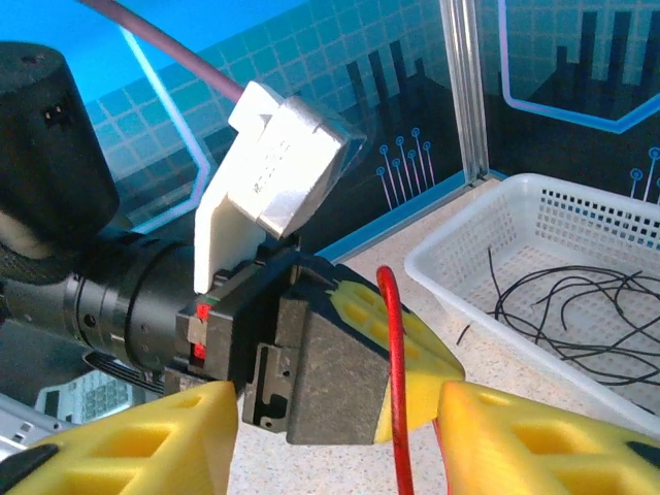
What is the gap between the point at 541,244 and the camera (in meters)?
0.620

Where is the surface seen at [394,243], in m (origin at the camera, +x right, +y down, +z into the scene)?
(0.116, -0.014, 0.749)

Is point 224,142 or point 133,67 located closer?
point 133,67

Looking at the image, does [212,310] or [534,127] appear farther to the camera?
[534,127]

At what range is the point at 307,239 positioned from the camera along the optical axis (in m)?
0.798

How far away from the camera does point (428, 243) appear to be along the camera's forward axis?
0.563m

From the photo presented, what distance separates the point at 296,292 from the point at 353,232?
684mm

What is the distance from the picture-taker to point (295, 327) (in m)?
0.145

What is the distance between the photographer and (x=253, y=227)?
163 millimetres

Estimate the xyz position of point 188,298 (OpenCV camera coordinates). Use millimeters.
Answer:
(-55, 18, 154)

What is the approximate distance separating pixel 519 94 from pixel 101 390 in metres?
0.863

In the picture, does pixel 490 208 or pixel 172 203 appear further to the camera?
pixel 172 203

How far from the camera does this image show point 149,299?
0.511ft

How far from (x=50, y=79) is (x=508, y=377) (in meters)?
0.520

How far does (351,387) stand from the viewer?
0.142m

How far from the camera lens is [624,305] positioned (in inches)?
19.90

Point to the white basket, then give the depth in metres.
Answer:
(464, 273), 0.602 metres

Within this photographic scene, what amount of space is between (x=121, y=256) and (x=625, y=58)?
0.618 metres

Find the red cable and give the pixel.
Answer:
(393, 372)
